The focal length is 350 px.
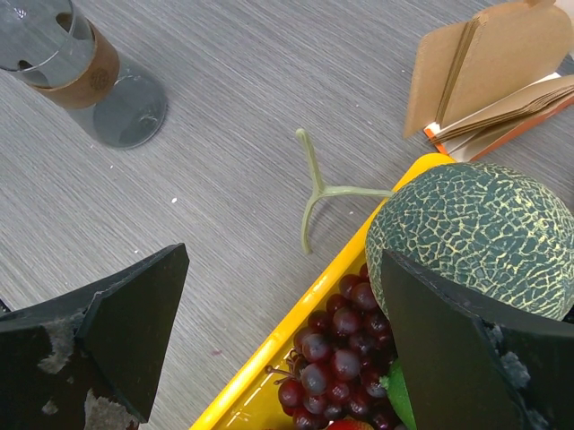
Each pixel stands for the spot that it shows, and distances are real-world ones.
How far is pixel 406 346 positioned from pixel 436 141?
0.245 meters

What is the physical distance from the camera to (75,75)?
261 mm

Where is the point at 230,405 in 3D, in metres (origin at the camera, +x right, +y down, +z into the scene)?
(-0.041, 0.135, 0.246)

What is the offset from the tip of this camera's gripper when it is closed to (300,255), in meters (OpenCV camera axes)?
(0.013, 0.020, 0.173)

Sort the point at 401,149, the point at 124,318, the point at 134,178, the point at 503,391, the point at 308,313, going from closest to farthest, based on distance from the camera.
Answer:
the point at 503,391 < the point at 124,318 < the point at 308,313 < the point at 401,149 < the point at 134,178

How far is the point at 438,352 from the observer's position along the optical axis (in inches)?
3.69

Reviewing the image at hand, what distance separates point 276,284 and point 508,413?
0.848 feet

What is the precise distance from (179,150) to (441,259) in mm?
275

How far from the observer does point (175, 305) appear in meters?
0.139

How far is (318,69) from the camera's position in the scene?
35.6 centimetres

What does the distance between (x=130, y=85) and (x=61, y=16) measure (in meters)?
0.080

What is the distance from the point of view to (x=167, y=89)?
371mm

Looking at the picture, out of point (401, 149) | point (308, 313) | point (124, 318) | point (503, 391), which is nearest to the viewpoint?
point (503, 391)

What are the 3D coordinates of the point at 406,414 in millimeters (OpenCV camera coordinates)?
(73, 123, 213)

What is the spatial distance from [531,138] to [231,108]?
28.6 centimetres

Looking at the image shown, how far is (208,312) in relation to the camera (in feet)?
1.057

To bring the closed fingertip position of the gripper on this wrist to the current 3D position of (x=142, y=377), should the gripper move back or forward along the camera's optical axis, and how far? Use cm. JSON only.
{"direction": "back", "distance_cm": 4.1}

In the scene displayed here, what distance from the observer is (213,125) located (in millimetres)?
357

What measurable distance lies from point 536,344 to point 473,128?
0.234 m

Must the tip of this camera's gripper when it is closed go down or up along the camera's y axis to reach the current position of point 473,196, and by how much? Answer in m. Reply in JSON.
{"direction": "up", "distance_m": 0.027}

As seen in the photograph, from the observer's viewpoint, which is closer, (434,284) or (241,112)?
(434,284)

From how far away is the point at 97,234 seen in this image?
1.145 ft

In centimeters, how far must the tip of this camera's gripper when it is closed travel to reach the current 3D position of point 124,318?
6.9

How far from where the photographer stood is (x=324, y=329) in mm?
263

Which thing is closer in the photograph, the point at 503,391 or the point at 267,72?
the point at 503,391

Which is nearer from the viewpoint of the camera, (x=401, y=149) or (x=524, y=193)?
(x=524, y=193)

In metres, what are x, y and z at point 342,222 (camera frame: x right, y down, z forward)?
(0.049, 0.007, 0.324)
